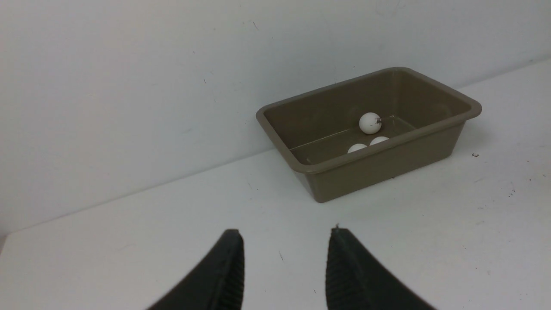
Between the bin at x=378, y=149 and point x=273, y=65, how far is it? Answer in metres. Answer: 0.245 m
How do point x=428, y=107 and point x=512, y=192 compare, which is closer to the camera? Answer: point x=512, y=192
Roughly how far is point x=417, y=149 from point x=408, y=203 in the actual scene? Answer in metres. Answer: 0.083 m
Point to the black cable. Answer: I don't see any black cable in this image.
